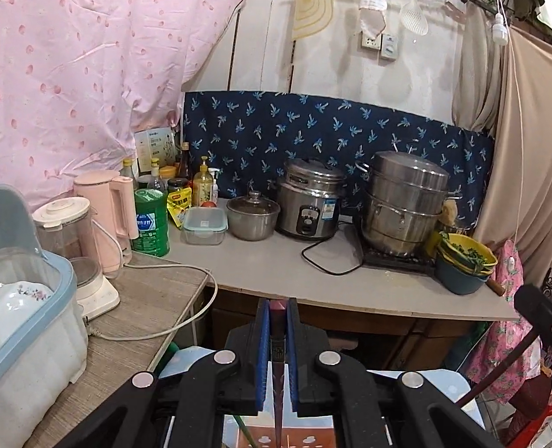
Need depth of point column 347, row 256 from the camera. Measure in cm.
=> Looks like 89.7 cm.
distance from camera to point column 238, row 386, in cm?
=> 6.7 cm or so.
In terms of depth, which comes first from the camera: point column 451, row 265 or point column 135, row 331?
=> Pretty sure it's point column 135, row 331.
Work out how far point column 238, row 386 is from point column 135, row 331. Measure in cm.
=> approx 48.9 cm
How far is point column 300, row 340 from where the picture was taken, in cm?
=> That's 8.5 cm.
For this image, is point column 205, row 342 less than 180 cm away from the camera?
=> yes
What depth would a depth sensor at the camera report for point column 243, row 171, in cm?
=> The depth is 121.1 cm.
